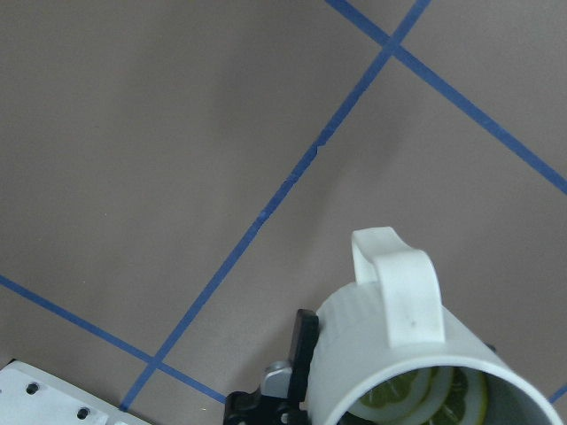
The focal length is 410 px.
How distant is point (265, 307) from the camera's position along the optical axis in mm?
424

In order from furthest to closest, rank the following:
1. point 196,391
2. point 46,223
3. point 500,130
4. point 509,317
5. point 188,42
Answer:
point 196,391 > point 509,317 > point 46,223 > point 500,130 > point 188,42

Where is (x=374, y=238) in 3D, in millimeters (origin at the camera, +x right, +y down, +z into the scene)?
(43, 11, 198)

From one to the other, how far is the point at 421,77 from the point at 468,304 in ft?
0.765

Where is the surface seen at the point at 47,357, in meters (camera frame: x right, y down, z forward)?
(-0.256, 0.154, 0.443)

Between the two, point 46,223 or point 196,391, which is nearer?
point 46,223

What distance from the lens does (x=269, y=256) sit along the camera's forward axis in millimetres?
405

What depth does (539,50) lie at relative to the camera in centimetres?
34.2

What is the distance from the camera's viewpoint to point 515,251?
40.4 centimetres

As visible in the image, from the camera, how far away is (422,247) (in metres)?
0.403

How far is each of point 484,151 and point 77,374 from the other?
47.5 cm

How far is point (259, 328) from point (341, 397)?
297 mm

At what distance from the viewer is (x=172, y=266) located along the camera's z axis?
16.07 inches

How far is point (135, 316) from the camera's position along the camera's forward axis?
42.7cm

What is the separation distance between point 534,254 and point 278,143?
0.275 m

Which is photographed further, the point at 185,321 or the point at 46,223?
the point at 185,321

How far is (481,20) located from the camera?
335mm

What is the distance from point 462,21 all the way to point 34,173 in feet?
1.294

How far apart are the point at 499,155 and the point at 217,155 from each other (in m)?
0.255

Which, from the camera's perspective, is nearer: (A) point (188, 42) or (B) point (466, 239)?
(A) point (188, 42)

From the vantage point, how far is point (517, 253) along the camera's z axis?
0.405 m

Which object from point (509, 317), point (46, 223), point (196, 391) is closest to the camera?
point (46, 223)

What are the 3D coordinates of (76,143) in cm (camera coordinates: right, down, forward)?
(-18.5, -6.4, 36.8)
